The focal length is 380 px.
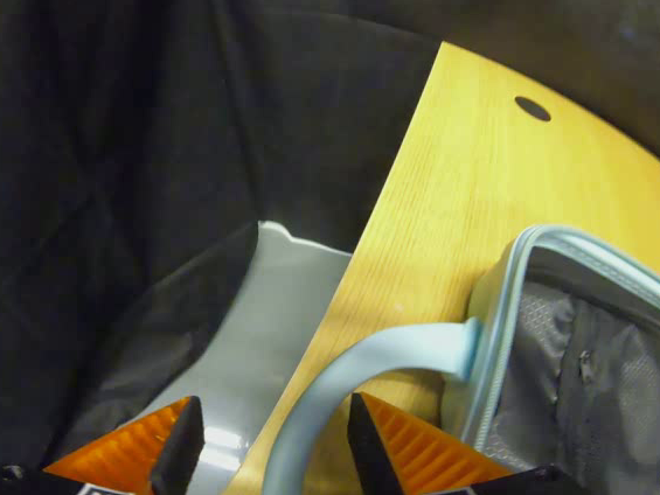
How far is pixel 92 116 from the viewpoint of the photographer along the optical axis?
34.0 centimetres

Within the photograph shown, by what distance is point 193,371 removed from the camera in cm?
77.2

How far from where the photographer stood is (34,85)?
0.232m

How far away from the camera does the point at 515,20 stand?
0.385m

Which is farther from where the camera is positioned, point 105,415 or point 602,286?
point 105,415

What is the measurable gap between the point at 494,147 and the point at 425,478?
0.337 m

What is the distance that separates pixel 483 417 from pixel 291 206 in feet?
2.520

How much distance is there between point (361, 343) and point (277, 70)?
1.859 ft

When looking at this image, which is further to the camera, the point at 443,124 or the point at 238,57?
the point at 238,57

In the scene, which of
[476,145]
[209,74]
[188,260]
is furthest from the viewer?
[188,260]

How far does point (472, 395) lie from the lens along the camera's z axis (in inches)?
4.95

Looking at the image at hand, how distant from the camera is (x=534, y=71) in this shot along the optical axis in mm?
447

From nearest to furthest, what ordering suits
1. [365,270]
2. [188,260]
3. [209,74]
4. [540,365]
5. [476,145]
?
[540,365] < [365,270] < [476,145] < [209,74] < [188,260]

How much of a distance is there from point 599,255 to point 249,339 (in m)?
0.785

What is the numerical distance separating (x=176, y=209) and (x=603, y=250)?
2.072 ft

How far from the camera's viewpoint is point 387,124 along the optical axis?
2.006 feet

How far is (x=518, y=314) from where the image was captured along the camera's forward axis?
184 millimetres

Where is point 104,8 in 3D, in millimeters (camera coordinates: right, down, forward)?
(-222, -288, 259)

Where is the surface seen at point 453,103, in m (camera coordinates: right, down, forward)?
(0.140, -0.178, 0.368)

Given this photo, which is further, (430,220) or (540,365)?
(430,220)

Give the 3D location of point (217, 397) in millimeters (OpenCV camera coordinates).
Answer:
(-246, 388, 757)

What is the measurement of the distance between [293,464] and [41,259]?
406 mm

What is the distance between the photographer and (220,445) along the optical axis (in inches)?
27.65
